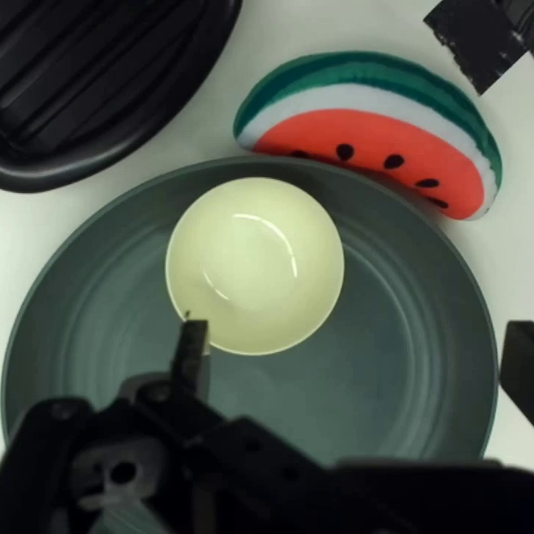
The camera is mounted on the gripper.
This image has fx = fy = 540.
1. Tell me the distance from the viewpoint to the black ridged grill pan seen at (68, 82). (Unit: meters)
0.262
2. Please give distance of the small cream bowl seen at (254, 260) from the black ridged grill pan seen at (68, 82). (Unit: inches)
4.9
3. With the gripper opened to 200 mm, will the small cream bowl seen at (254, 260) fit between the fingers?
yes
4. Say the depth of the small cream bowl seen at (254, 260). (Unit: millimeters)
274
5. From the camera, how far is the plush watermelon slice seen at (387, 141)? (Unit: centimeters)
23.9
